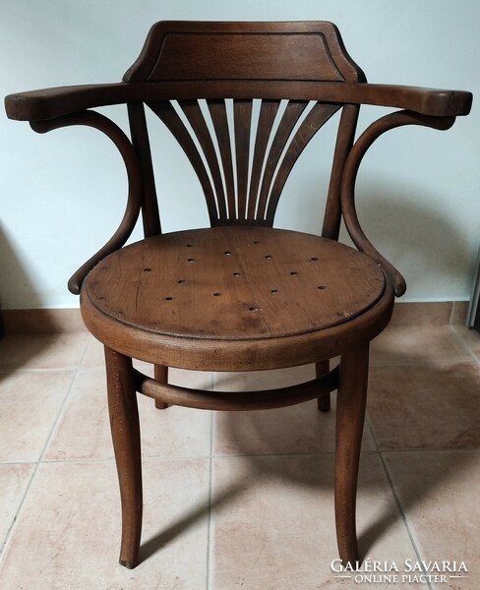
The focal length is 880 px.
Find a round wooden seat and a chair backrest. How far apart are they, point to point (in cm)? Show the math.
Round wooden seat: pixel (226, 294), depth ≈ 115.8 cm
Chair backrest: pixel (242, 110), depth ≈ 141.7 cm
Gap across the image ≈ 29.8 cm
Depth gap = 141.7 - 115.8 = 25.9 cm
Distance = √(gap across the image² + depth gap²) = √(29.8² + 25.9²) = 39.5 cm
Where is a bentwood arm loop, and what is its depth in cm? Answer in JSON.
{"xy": [352, 175], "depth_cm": 133.9}
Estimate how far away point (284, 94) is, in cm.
139.6
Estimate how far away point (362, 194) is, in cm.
180.5
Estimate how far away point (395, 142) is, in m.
1.749
